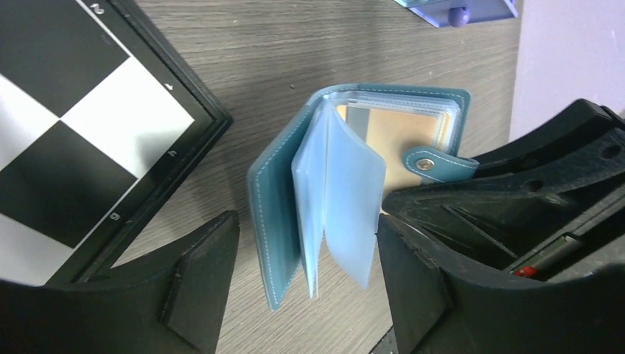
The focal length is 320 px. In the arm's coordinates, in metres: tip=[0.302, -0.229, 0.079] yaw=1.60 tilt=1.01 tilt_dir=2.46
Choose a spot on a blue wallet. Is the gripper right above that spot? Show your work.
Blue wallet: pixel (378, 123)
Where the gripper would land: (305, 216)
Gap right in the image ≈ 0.048 m
Gap up in the image ≈ 0.043 m
Image right, in the arm's axes = (cos(yaw), sin(yaw)) = (cos(1.60), sin(1.60)) = (-0.029, 1.000)
Image up, in the arm's axes = (-sin(yaw), cos(yaw)) = (-1.000, -0.029)
Move = gap right · image right + gap up · image up = 0.048 · (-0.029, 1.000) + 0.043 · (-1.000, -0.029) = (-0.044, 0.047) m
Goal = tip + move = (0.302, -0.229) + (-0.044, 0.047) = (0.258, -0.182) m
Distance to move = √((-0.044)² + 0.047²) = 0.064 m
Lined up (within 0.02 m)? 0.064 ≥ 0.02, so no
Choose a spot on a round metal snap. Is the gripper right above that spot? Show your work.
Round metal snap: pixel (424, 164)
Where the gripper would land: (305, 216)
Gap right in the image ≈ 0.067 m
Gap up in the image ≈ 0.021 m
Image right, in the arm's axes = (cos(yaw), sin(yaw)) = (cos(1.60), sin(1.60)) = (-0.029, 1.000)
Image up, in the arm's axes = (-sin(yaw), cos(yaw)) = (-1.000, -0.029)
Move = gap right · image right + gap up · image up = 0.067 · (-0.029, 1.000) + 0.021 · (-1.000, -0.029) = (-0.023, 0.066) m
Goal = tip + move = (0.302, -0.229) + (-0.023, 0.066) = (0.279, -0.163) m
Distance to move = √((-0.023)² + 0.066²) = 0.070 m
Lined up (within 0.02 m)? 0.070 ≥ 0.02, so no
